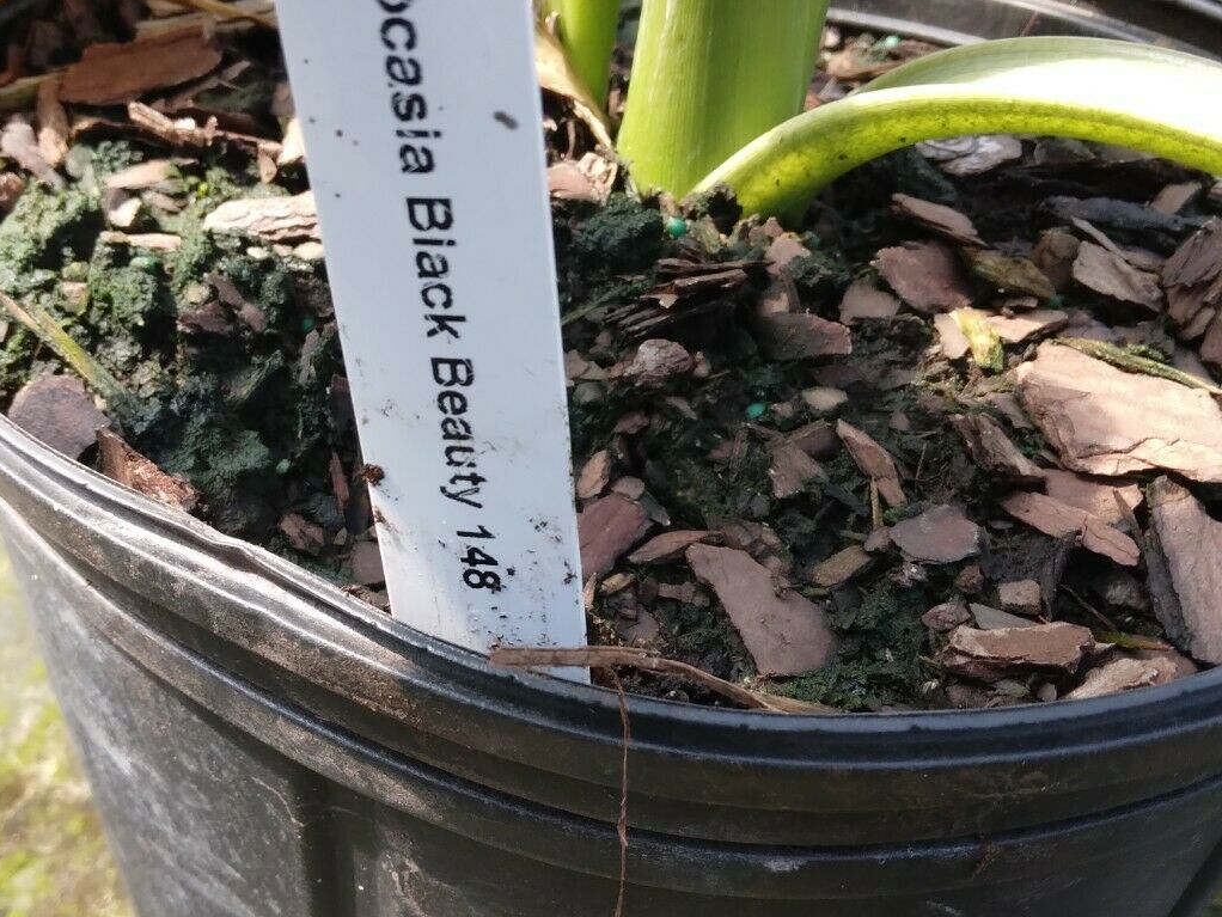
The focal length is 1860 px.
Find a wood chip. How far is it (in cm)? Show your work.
Pixel: (140, 66)
Endpoints: (61, 87), (220, 47)
Size in the image = √((220 - 61)² + (87 - 47)²) = 164 px
Real size ≈ 3.5 cm
Distance from the camera = focal length · real size / size in the image = 1860 · 3.5 / 164 = 39.7 cm
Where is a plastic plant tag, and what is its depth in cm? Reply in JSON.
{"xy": [421, 142], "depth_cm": 22.5}
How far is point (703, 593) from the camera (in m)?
0.302
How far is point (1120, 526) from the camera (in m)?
0.309
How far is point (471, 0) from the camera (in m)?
0.214
